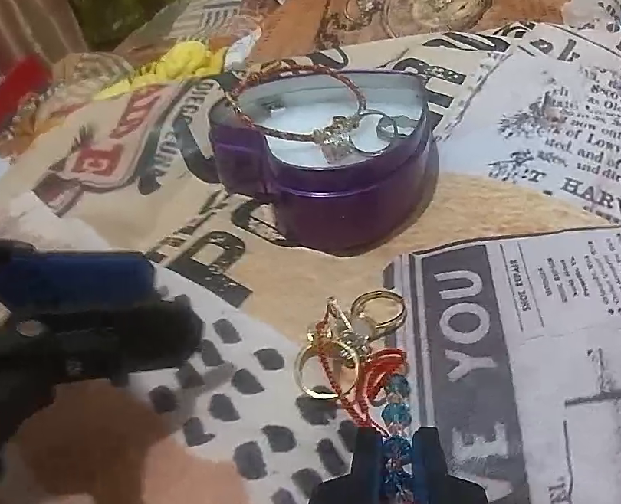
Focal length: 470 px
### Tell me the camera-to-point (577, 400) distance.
11 centimetres

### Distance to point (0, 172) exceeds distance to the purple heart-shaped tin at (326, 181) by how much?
55 centimetres

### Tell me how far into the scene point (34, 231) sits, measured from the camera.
24 centimetres

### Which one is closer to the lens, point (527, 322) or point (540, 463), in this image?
point (540, 463)

